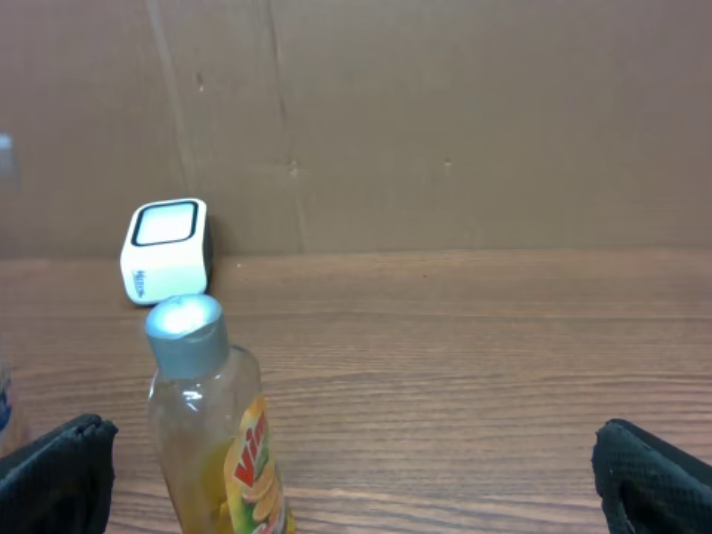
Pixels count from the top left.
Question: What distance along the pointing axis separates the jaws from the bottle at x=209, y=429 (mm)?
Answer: 83 mm

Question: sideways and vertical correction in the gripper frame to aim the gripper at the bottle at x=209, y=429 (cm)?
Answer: Left 6.6 cm; down 7.6 cm

